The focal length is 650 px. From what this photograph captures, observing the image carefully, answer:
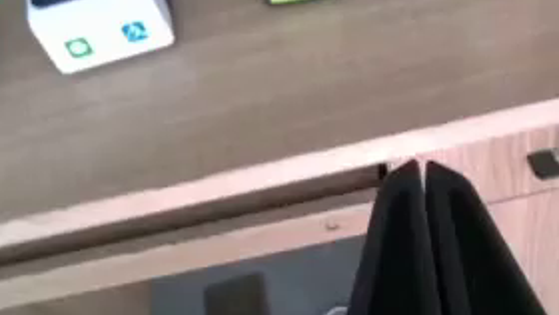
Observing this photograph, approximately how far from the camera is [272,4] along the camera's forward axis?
53.0 centimetres

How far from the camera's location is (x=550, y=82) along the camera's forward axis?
0.426 m

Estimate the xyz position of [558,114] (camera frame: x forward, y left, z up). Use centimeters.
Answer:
(42.4, -19.0, 3.0)

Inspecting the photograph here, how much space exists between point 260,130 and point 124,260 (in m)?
0.186

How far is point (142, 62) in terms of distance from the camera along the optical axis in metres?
0.532

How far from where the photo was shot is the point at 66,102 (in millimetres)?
527

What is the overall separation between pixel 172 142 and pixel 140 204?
0.162 feet

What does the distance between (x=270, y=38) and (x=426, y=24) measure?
0.391 ft

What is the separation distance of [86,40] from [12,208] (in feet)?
0.452

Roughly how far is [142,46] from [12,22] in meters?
0.145

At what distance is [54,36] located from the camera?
0.516 metres

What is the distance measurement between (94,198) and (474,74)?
277 millimetres

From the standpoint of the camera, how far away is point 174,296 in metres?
1.230

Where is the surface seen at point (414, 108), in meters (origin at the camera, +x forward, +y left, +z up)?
(0.441, -0.093, 0.033)

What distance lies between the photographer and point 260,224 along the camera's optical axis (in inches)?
20.81

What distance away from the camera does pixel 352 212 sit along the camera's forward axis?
20.71 inches

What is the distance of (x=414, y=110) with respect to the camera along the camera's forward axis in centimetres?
44.0

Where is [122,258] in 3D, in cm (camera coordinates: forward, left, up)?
(55.6, 12.9, -8.6)
